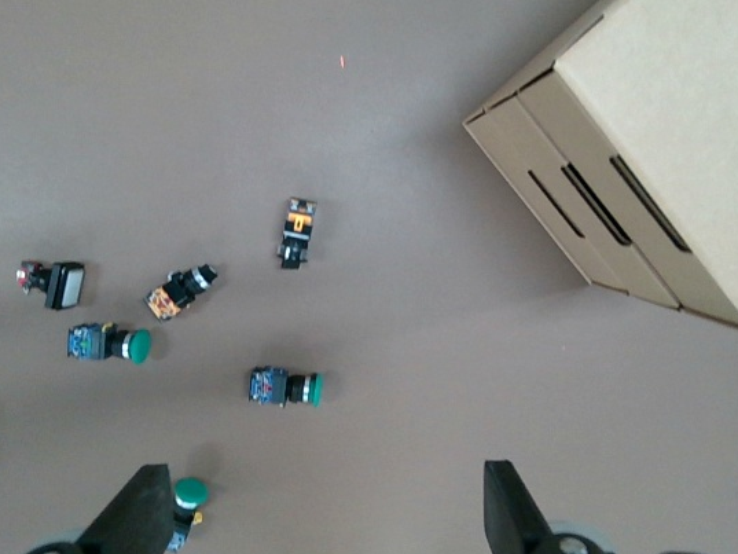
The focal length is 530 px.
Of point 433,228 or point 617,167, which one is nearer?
point 617,167

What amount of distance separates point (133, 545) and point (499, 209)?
1.773 feet

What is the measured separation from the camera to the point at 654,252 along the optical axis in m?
0.42

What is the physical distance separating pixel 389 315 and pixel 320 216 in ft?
0.45

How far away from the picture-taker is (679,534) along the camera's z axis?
679 mm

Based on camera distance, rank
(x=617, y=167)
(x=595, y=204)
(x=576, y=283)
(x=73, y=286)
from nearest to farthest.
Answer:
(x=617, y=167)
(x=595, y=204)
(x=73, y=286)
(x=576, y=283)

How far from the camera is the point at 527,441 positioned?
2.121 ft

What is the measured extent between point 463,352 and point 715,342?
311 millimetres

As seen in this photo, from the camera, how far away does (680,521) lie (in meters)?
0.68

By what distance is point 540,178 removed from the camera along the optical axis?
50.6 centimetres

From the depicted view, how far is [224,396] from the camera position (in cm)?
61.2

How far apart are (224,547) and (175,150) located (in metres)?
0.47

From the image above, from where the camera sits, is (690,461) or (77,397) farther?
(690,461)

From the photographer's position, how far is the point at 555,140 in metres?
0.42

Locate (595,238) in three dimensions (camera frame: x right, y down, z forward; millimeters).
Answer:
(213, -36, 501)

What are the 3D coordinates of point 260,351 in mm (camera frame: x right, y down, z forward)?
(-124, 85, 608)

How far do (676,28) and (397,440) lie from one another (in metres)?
0.49

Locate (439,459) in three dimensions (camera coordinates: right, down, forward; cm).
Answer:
(8.4, 22.1, 64.2)

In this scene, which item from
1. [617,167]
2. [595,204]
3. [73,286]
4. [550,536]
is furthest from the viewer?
[73,286]

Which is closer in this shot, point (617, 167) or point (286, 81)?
point (617, 167)

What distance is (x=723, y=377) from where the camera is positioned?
0.65m

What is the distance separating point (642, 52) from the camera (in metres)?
0.34

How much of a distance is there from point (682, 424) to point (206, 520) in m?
0.59
